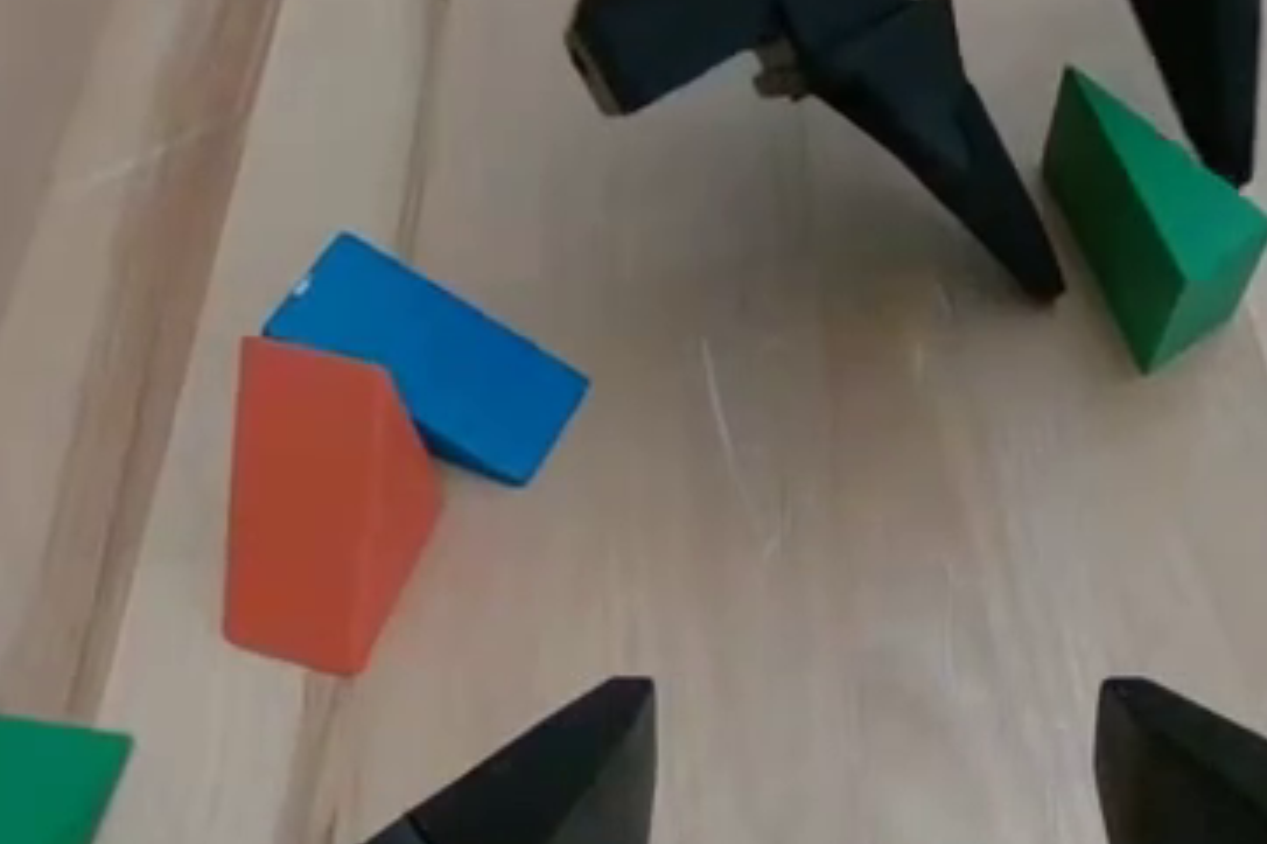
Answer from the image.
Can I get the width of the red wedge block located at column 337, row 495?
Options: 3.6 cm | 1.9 cm | 6.7 cm
3.6 cm
The length of the red wedge block located at column 337, row 495 is what?
Options: 5.7 cm | 3.5 cm
5.7 cm
